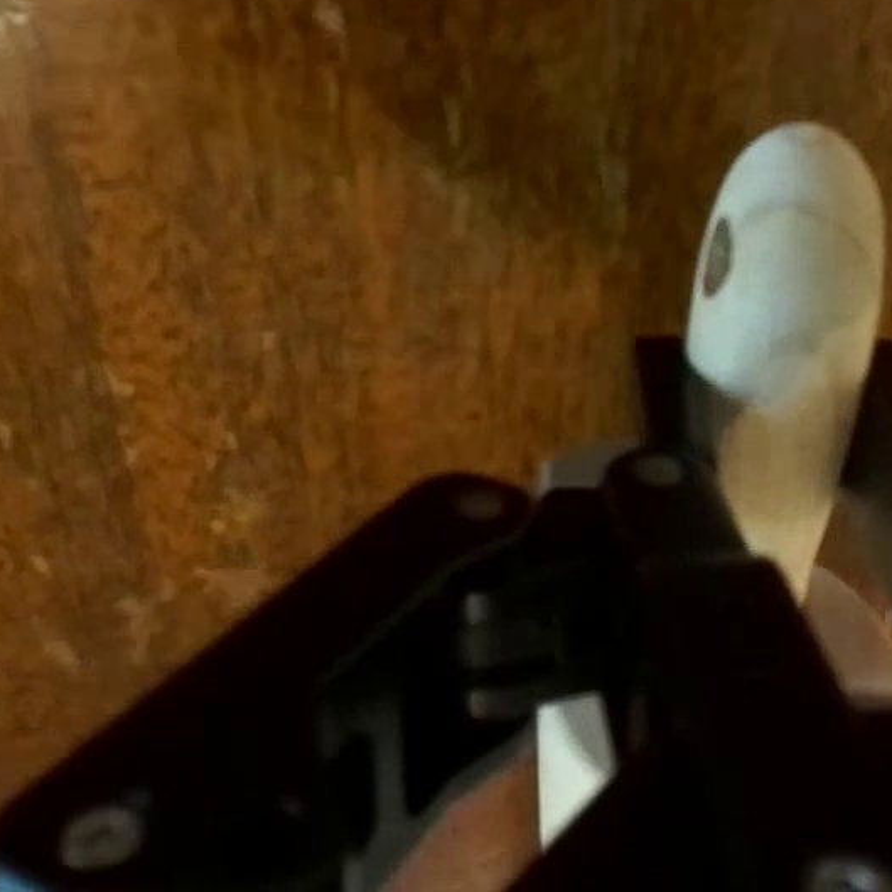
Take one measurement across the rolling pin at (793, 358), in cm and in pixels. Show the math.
Actual span ≈ 2.2 cm
Opposite edges: (686, 335), (867, 375)
Span in pixels = √((867 − 686)² + (375 − 335)²) = 185 px
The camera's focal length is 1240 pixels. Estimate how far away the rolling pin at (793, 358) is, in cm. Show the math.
Depth = focal length × actual span / span in pixels = 1240 × 2.2 / 185 = 14.7 cm
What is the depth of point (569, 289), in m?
0.183
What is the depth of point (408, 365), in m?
0.185
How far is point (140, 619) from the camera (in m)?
0.203
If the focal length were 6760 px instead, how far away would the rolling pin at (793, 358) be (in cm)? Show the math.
Depth = focal length × actual span / span in pixels = 6760 × 2.2 / 185 = 80.4 cm
